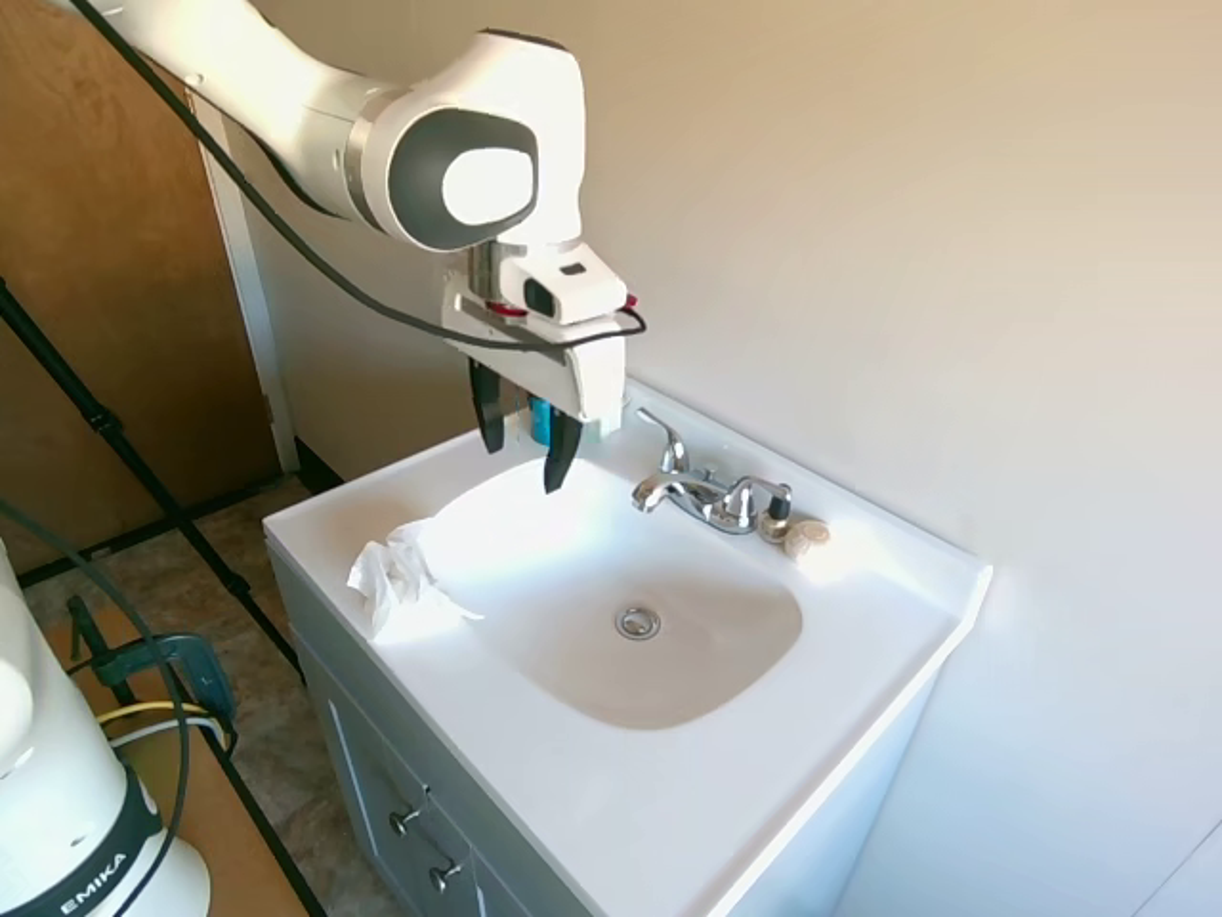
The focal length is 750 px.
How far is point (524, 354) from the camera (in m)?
0.60
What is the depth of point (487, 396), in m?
0.68
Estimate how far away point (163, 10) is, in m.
0.38
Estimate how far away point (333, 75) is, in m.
0.50
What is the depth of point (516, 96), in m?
0.48
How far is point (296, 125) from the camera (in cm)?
48.8
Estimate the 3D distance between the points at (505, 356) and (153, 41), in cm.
30.5
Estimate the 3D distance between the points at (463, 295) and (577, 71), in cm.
20.9
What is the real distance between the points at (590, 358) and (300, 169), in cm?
23.0
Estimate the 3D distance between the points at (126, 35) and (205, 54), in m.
0.05
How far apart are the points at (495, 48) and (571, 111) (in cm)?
6.3
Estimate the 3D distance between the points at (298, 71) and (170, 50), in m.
0.08
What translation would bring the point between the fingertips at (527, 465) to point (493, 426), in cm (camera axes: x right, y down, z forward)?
-3.2, -3.5, 0.6
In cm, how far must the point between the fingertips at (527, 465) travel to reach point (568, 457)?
6.3
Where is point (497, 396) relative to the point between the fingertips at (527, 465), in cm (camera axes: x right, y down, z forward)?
-2.7, -6.3, -0.7
